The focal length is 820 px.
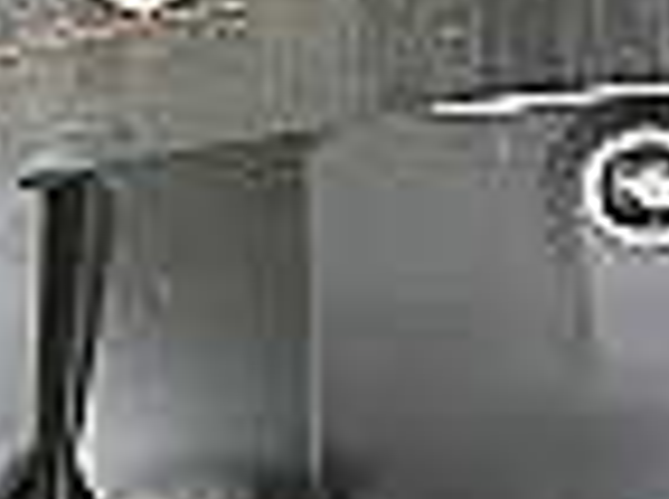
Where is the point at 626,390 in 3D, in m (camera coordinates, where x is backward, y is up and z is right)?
(-0.415, -0.064, 0.131)

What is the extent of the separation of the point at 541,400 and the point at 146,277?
0.257 m

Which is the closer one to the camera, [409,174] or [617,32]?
[409,174]

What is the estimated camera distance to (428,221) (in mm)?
457

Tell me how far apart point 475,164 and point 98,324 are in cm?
27.2

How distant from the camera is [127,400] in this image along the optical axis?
0.537m

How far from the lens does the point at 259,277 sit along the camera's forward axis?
1.695 feet

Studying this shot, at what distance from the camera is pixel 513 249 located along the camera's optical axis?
439mm

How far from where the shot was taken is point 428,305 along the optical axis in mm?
452

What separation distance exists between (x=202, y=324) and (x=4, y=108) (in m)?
0.493

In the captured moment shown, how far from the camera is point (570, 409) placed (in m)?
0.423

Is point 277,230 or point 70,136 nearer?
point 277,230

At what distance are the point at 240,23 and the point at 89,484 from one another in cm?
46.0

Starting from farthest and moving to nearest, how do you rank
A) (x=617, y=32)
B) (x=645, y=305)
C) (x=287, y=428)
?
1. (x=617, y=32)
2. (x=287, y=428)
3. (x=645, y=305)

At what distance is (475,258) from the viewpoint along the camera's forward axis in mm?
446

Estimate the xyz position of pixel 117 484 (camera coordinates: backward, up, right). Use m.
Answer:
(-0.530, -0.153, -0.141)

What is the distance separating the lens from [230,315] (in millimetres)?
520

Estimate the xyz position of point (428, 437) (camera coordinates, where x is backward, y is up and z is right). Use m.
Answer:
(-0.447, -0.096, 0.046)

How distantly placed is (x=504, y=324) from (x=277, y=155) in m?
0.177

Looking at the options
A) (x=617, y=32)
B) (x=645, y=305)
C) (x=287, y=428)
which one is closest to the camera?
(x=645, y=305)

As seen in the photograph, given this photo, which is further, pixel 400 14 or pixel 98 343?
pixel 400 14

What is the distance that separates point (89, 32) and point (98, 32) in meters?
0.012

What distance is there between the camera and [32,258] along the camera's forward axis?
1.752ft
